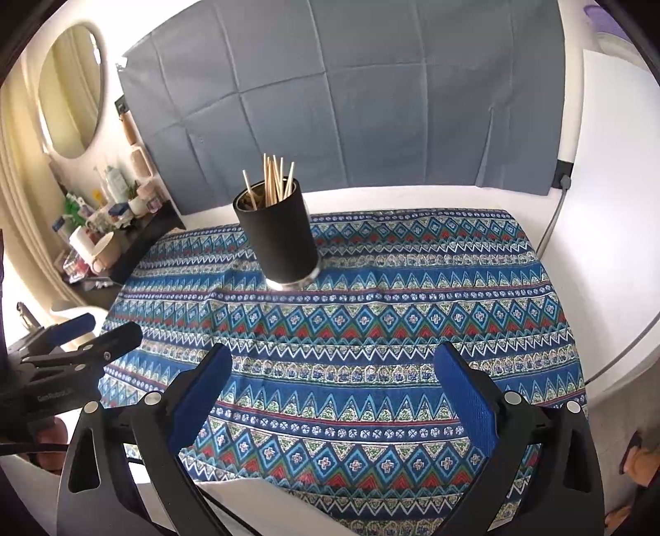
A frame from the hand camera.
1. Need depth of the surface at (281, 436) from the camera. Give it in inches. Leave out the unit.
10.8
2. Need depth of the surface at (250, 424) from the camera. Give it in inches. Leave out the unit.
11.3
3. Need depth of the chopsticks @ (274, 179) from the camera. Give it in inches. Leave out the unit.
15.6
